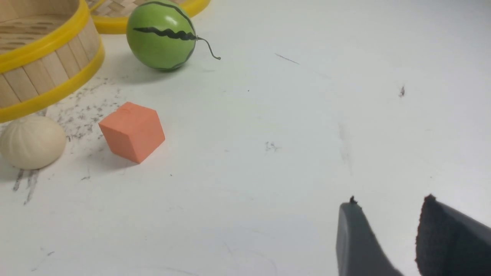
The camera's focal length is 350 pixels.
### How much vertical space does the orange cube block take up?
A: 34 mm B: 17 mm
A

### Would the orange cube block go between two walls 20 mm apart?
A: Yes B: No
B

